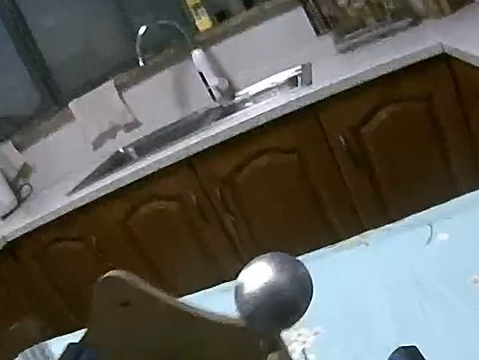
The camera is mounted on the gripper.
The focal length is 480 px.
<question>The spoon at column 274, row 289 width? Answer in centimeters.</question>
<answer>~3.6 cm</answer>
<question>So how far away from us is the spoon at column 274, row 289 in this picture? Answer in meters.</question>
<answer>~0.207 m</answer>
